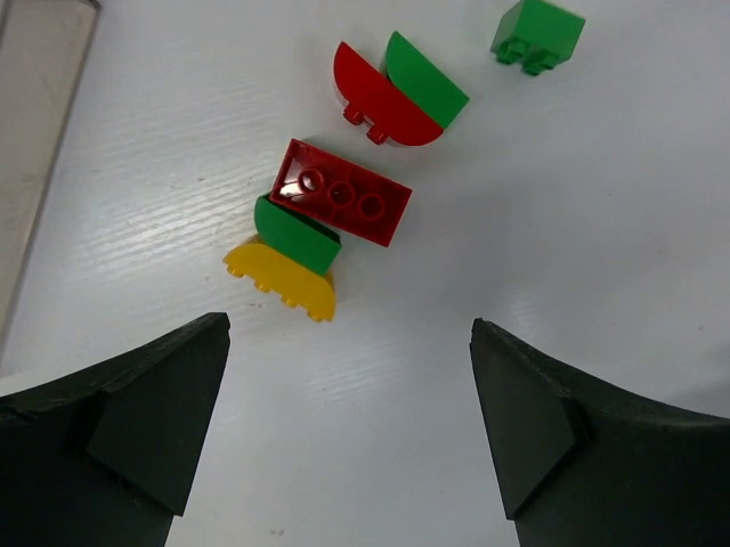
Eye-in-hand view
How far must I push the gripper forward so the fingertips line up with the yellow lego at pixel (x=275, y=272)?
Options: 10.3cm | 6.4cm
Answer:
6.4cm
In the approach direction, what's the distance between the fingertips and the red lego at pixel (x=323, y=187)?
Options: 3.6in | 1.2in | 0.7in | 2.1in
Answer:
3.6in
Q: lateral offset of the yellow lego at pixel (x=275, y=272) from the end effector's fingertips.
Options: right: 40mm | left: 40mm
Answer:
left: 40mm
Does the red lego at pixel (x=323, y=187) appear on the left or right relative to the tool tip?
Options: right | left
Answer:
left
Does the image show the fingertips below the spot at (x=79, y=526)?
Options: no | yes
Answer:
no
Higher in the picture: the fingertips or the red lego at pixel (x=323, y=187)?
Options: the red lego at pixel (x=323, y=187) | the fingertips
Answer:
the red lego at pixel (x=323, y=187)
